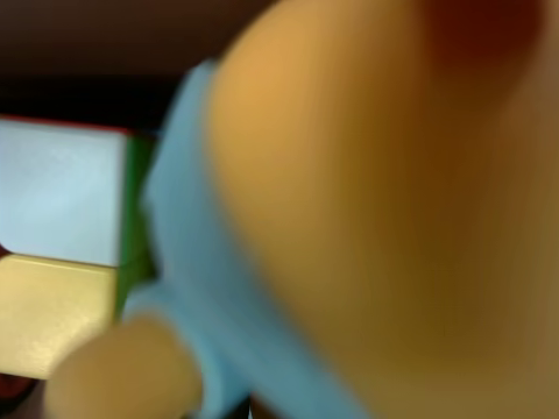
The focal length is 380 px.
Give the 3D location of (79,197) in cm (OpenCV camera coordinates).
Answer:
(-3.7, -0.2, 6.9)

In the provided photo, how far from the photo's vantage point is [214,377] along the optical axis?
0.216 ft

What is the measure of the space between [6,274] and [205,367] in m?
0.043

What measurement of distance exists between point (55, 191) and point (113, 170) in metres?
0.012

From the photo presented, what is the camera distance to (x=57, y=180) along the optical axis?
0.068 meters

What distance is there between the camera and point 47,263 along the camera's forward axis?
7.1 cm

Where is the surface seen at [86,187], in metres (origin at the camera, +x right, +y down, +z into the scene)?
(-0.035, -0.004, 0.068)

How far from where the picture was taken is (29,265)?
7.1 centimetres

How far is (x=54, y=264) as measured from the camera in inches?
2.79

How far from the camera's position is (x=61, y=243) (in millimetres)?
70

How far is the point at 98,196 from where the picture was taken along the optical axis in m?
0.069

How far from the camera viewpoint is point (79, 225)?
0.069 metres

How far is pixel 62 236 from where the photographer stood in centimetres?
7.0

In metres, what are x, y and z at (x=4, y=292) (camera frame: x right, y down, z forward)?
(-0.054, 0.016, 0.072)
